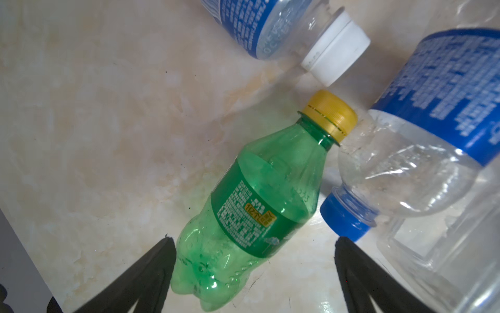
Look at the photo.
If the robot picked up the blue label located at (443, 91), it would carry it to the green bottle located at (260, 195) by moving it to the left in the frame.
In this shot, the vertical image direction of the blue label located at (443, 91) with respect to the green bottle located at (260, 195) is up.
